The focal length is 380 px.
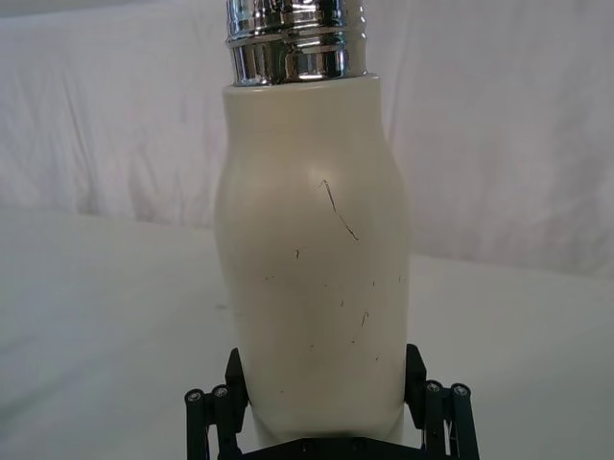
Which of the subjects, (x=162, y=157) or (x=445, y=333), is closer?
(x=445, y=333)

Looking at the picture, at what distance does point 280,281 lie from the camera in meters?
0.114

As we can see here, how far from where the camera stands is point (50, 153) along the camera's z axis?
646mm

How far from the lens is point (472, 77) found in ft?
1.292

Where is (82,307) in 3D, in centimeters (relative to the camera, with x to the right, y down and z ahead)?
(-22.9, 7.1, 37.6)

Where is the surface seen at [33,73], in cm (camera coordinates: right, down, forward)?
(-43.9, -25.9, 59.3)

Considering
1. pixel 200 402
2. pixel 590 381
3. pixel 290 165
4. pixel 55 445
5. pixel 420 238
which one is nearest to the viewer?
pixel 290 165

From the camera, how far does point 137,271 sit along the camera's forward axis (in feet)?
1.461

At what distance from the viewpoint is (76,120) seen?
600 mm

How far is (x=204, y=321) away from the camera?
35.0 centimetres

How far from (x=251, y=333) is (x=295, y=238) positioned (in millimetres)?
42

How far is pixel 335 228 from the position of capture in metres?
0.107

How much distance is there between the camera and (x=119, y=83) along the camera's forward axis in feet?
1.799

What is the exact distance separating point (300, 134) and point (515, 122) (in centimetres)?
37.8

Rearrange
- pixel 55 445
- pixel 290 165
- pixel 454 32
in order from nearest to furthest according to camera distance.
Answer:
pixel 290 165, pixel 55 445, pixel 454 32

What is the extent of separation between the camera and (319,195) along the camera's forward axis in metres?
0.105

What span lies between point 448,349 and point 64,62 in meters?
0.655

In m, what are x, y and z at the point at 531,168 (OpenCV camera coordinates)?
(0.239, -0.074, 0.406)

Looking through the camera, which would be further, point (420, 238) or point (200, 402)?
point (420, 238)

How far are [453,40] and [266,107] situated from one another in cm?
37.0

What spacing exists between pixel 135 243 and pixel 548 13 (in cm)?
54.4

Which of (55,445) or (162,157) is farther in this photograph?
(162,157)

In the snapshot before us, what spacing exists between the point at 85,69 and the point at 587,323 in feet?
2.309
